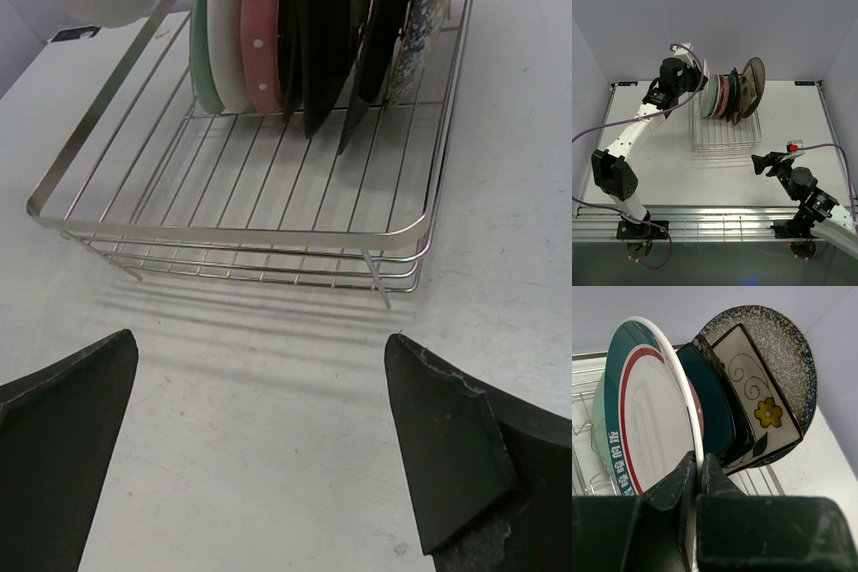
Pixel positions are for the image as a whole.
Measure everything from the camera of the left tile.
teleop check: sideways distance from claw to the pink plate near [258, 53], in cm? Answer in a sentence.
Laterally, the pink plate near [258, 53] lies away from the gripper tips by 1.2cm left.
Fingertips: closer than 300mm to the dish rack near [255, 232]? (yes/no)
Yes
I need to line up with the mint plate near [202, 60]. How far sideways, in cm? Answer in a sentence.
Taken left-right from the claw, the mint plate near [202, 60] is located 6.0cm left.
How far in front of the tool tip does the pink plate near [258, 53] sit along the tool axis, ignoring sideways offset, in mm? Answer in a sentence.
Along the gripper's pointing direction, the pink plate near [258, 53] lies ahead of the fingertips by 301mm.
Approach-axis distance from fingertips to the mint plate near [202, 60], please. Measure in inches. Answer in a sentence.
The fingertips would come level with the mint plate near [202, 60] after a forward move of 12.3in.
